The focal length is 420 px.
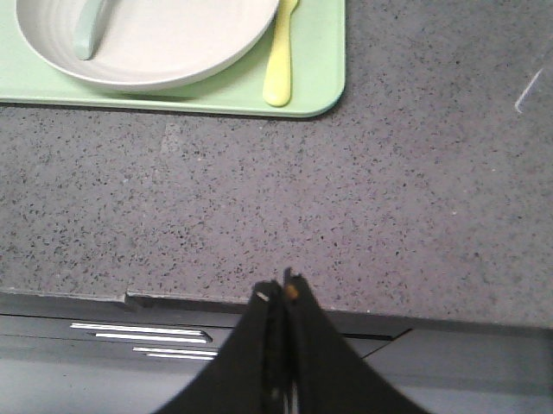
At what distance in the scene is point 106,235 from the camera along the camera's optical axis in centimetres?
29.7

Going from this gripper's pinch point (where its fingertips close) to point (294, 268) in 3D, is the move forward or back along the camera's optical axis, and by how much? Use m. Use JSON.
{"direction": "forward", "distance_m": 0.168}

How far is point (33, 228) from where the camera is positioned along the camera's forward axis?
300 mm

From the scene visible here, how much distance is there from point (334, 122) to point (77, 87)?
0.213m

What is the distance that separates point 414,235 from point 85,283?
22.3cm

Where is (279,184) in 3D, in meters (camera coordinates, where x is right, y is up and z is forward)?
(0.004, 0.009, 0.313)

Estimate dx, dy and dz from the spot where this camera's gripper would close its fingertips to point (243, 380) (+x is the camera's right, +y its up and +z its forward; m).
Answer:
(-0.008, 0.002, -0.047)

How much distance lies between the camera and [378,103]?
1.126ft

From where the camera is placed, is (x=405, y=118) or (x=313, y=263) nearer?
(x=313, y=263)

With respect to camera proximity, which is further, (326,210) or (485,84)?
(485,84)

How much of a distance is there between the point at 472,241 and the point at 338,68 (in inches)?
6.70

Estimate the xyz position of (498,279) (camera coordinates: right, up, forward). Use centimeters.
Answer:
(14.6, -5.3, 27.9)

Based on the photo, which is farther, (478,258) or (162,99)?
(162,99)

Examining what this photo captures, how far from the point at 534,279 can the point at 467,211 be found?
0.193 feet

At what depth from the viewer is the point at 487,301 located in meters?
0.273

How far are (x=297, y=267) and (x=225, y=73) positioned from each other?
17.6 cm

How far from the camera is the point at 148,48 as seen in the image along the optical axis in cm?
37.1

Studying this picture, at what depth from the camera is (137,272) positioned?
285 mm

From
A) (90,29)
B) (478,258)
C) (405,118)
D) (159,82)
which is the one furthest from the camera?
(90,29)

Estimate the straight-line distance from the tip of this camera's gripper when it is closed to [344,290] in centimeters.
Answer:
16.9

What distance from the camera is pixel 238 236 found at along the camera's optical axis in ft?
0.967

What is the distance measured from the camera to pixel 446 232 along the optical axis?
294 millimetres

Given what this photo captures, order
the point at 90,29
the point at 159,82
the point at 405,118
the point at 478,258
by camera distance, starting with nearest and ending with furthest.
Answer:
1. the point at 478,258
2. the point at 159,82
3. the point at 405,118
4. the point at 90,29

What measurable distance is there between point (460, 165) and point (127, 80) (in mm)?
272

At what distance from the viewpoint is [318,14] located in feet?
1.266

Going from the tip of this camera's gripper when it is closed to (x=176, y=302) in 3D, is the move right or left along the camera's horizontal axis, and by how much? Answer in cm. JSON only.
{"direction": "left", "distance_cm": 6.7}

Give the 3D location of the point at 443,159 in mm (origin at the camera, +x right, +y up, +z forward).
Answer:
(127, 28, 319)
